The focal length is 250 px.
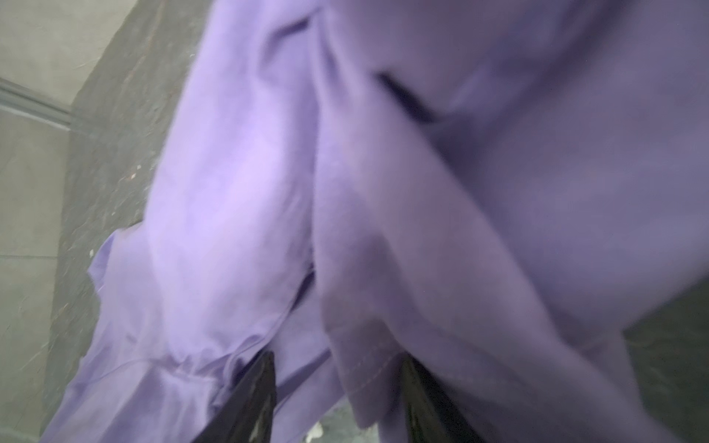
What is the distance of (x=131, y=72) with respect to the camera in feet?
1.114

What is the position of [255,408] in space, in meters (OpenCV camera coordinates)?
(-0.023, 0.047, 0.067)

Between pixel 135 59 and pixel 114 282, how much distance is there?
0.293 m

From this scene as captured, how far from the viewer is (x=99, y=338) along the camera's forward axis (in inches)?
8.80

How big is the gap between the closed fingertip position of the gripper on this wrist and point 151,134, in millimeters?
316

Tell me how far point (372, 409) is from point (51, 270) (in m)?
0.635

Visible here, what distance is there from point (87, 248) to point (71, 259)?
60 mm

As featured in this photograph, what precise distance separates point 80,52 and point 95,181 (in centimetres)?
25.3

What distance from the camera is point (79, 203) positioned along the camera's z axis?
0.379 metres

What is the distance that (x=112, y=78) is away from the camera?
377 millimetres

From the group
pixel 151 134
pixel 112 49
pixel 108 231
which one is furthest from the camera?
pixel 112 49

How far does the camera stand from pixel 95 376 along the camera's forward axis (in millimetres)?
214

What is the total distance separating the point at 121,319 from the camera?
8.28 inches

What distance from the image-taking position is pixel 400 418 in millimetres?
102

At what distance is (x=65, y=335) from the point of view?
33.7cm

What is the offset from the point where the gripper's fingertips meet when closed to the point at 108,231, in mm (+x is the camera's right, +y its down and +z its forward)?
(-287, -39, 214)

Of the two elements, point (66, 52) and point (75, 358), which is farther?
point (66, 52)

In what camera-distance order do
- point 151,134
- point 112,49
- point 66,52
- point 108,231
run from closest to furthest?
point 151,134 → point 108,231 → point 112,49 → point 66,52

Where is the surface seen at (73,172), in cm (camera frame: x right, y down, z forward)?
(-44.7, -7.7, 41.6)

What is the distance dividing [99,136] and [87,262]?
0.580 feet

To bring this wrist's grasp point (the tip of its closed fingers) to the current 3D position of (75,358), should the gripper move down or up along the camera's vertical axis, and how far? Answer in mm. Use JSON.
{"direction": "down", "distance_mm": 110}

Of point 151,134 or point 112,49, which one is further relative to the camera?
point 112,49

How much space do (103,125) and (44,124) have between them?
27.3 cm

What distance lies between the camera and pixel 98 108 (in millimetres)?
394

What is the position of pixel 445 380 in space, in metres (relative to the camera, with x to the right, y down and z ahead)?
(0.033, 0.046, 0.077)

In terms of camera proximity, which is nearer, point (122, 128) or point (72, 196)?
point (122, 128)
